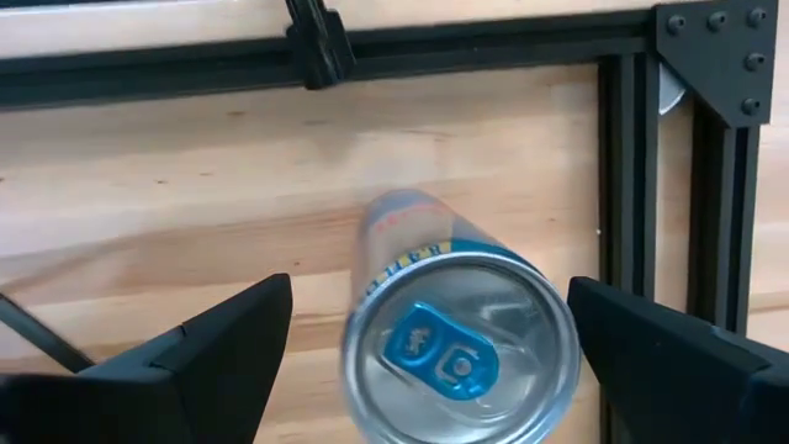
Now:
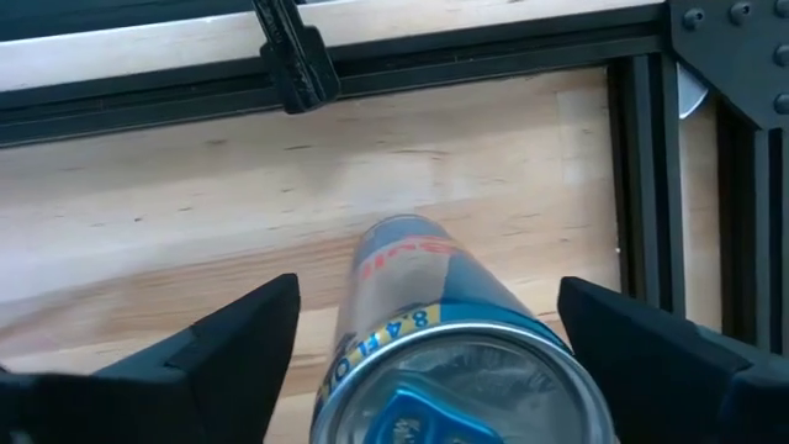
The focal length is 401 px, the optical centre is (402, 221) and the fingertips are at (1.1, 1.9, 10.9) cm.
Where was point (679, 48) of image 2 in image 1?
[662, 50]
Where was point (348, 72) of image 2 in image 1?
[364, 54]
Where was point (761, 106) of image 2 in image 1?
[731, 107]
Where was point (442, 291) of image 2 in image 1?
[451, 234]
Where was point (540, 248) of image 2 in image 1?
[530, 226]
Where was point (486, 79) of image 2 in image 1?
[489, 69]
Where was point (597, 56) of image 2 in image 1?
[590, 52]
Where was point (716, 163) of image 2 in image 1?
[690, 156]
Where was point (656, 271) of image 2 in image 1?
[631, 253]
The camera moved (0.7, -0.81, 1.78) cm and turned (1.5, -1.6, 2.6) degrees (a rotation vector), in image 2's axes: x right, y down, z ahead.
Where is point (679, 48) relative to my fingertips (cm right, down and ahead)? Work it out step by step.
Match in image 1: (662, 50)
Lens distortion: small
Corrected for the turn = (662, 50) rotated by (-1.5, 1.6, -2.6) degrees = (667, 47)
Parallax in x = 667 − 679 = -12 px
Pixels from centre = 667 − 402 = 265 px
Depth = (focal length × move right − pixels from centre × move ahead) ÷ parallax = (401 × 0.7 − 265 × 1.78) ÷ (-12) = (280.7 − 471.7) ÷ (-12) = -191 ÷ (-12) = 15.9 cm
Right of the camera = (x − centre x) × depth ÷ focal length = (679 − 402) × 15.9 ÷ 401 = 11.0 cm
Down from the camera = (y − centre y) × depth ÷ focal length = (48 − 221) × 15.9 ÷ 401 = -6.9 cm
Offset = (right, down, depth) − fingertips = (11.0, -6.9, 15.9) − (1.1, 1.9, 10.9) = (9.9, -8.8, 5.0) cm
Between the fingers? no
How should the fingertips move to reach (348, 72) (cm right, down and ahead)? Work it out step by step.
Match in image 1: (364, 54)
Lens distortion: small
Corrected for the turn = (364, 54) rotated by (-1.5, 1.6, -2.6) degrees = (368, 68)
Parallax in x = 368 − 348 = 20 px
Pixels from centre = 368 − 402 = -34 px
Depth = (focal length × move right − pixels from centre × move ahead) ÷ parallax = (401 × 0.7 − (-34) × 1.78) ÷ 20 = (280.7 − (-60.52)) ÷ 20 = 341.22 ÷ 20 = 17.1 cm
Right of the camera = (x − centre x) × depth ÷ focal length = (348 − 402) × 17.1 ÷ 401 = -2.3 cm
Down from the camera = (y − centre y) × depth ÷ focal length = (72 − 221) × 17.1 ÷ 401 = -6.4 cm
Offset = (right, down, depth) − fingertips = (-2.3, -6.4, 17.1) − (1.1, 1.9, 10.9) = (-3.4, -8.3, 6.2) cm
Between the fingers? no
